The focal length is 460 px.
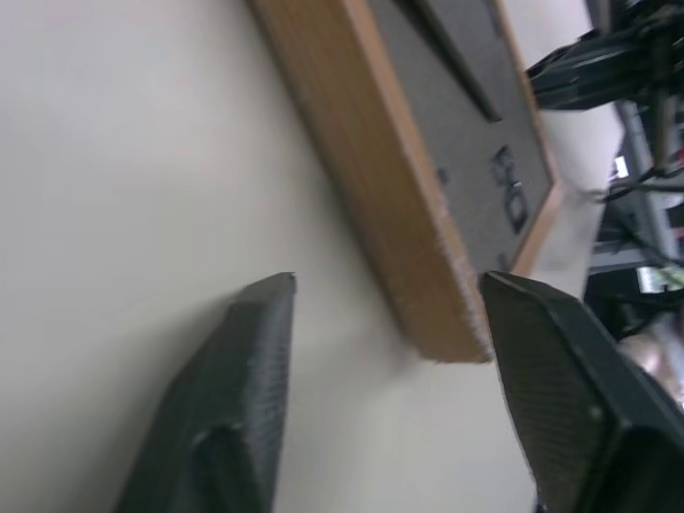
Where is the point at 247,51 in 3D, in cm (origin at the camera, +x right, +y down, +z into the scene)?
(-2.2, -4.8, 10.3)

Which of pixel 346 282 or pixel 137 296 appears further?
pixel 346 282

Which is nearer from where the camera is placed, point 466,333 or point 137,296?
point 137,296

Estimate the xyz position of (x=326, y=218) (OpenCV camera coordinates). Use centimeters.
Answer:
(-0.4, -1.0, 11.4)

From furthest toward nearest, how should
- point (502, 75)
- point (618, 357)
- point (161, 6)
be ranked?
1. point (502, 75)
2. point (161, 6)
3. point (618, 357)

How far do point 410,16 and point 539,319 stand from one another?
10.0 centimetres

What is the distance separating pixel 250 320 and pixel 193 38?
0.205 feet

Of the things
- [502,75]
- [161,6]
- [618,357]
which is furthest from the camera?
[502,75]

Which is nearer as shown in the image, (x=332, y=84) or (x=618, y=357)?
(x=618, y=357)

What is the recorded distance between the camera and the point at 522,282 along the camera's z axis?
8.8cm

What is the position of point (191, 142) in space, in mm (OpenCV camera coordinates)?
(-31, -23, 91)

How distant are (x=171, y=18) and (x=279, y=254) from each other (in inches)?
2.12

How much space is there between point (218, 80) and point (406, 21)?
62mm

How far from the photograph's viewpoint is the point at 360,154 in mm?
111

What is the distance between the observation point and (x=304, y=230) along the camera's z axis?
10.9 centimetres

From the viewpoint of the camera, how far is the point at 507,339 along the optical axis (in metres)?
0.087

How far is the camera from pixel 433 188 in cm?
10.8

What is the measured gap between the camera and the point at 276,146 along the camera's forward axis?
0.106m

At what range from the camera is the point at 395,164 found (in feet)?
0.351

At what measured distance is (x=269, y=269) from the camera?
0.100 m

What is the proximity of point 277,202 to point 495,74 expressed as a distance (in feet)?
0.417

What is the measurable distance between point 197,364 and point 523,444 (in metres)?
0.060

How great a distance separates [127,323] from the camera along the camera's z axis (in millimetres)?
78
